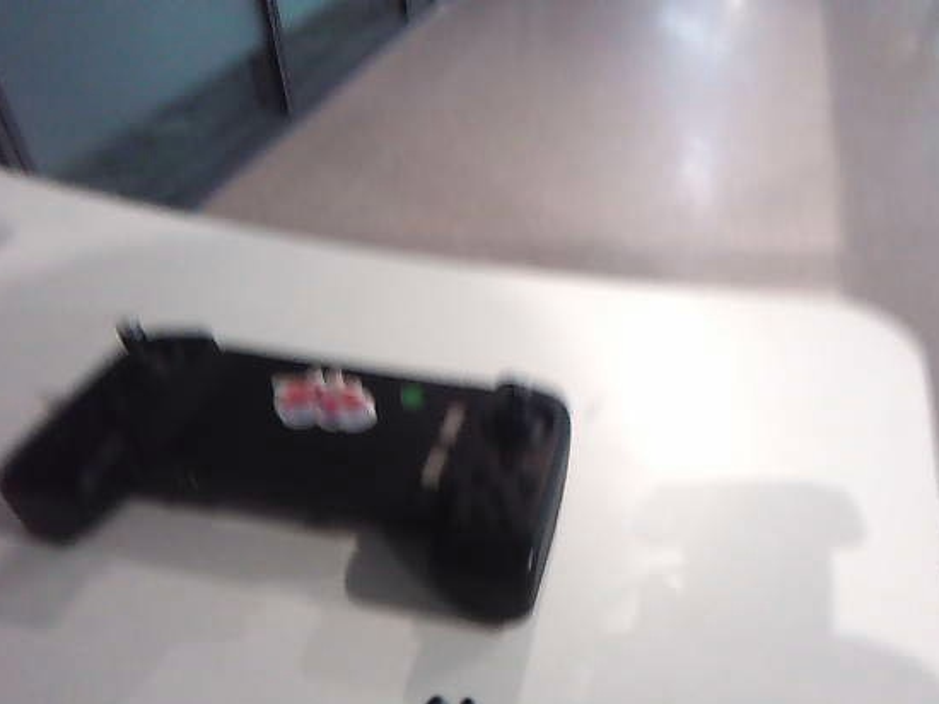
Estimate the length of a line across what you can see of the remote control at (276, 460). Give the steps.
Actual span: about 22.1 cm
Opposite edges: (46, 417), (558, 513)
Span in the image = sqrt((558 - 46)^2 + (513 - 417)^2) = 521 px
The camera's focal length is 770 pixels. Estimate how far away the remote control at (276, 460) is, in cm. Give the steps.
Depth = focal length * actual span / span in the image = 770 * 22.1 / 521 = 32.7 cm
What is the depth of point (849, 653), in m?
0.286
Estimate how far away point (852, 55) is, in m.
2.727
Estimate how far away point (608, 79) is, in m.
2.570
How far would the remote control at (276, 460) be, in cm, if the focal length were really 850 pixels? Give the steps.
Depth = focal length * actual span / span in the image = 850 * 22.1 / 521 = 36.1 cm
